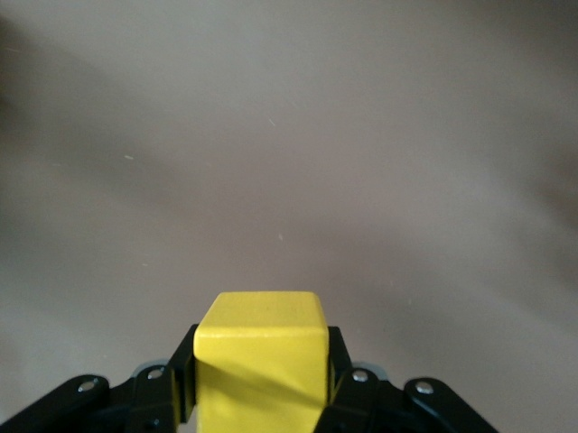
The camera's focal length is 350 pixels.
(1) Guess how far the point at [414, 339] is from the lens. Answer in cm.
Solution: 47.9 cm or so.
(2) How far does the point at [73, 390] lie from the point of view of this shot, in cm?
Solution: Looks like 10.4 cm.
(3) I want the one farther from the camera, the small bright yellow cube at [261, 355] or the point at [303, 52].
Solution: It's the point at [303, 52].
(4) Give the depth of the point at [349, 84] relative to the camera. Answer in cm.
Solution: It's about 41.1 cm away.
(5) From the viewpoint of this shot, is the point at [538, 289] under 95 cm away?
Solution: yep
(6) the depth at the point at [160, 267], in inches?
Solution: The depth is 19.1 in.
